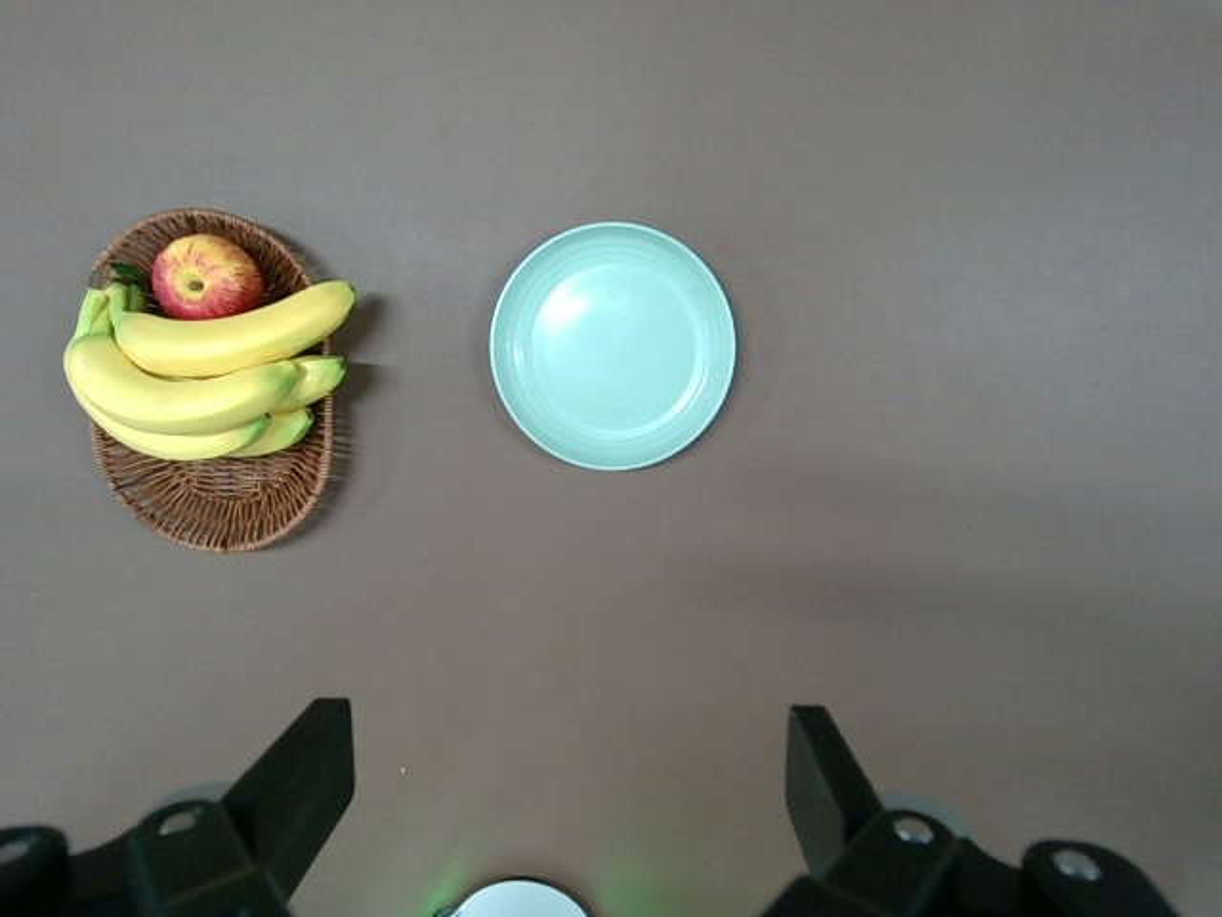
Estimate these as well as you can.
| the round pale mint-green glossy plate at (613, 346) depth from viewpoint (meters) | 0.617 |
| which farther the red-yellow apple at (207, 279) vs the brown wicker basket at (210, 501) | brown wicker basket |
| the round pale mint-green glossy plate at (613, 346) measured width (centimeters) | 19.9 |
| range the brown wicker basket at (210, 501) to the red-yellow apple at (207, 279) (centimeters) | 19.9 |
